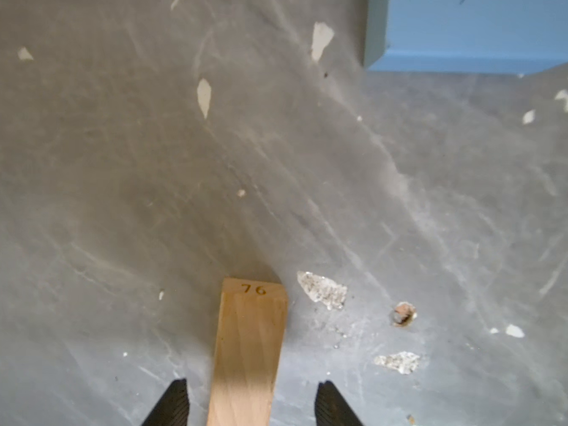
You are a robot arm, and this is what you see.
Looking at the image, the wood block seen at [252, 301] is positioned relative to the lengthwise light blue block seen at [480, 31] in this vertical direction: down.
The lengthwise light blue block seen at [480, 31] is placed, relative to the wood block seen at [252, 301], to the right in this shot.
